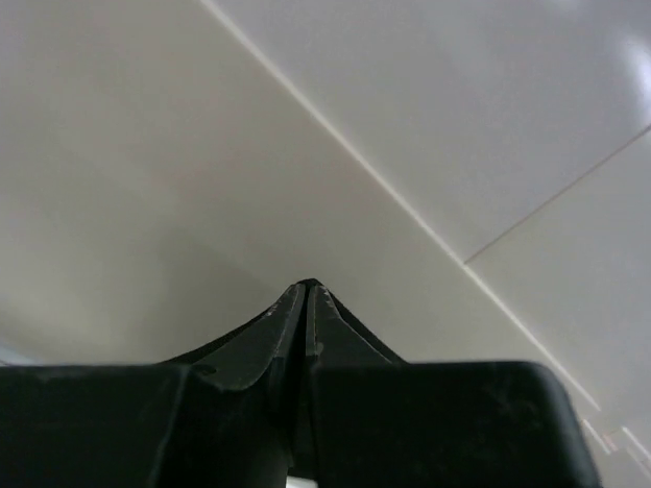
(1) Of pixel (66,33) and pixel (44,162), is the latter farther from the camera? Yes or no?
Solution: Yes.
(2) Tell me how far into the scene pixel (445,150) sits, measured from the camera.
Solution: 50.9 centimetres.
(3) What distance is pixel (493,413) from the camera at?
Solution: 3.2 centimetres.
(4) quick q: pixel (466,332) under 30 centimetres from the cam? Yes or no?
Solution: No.
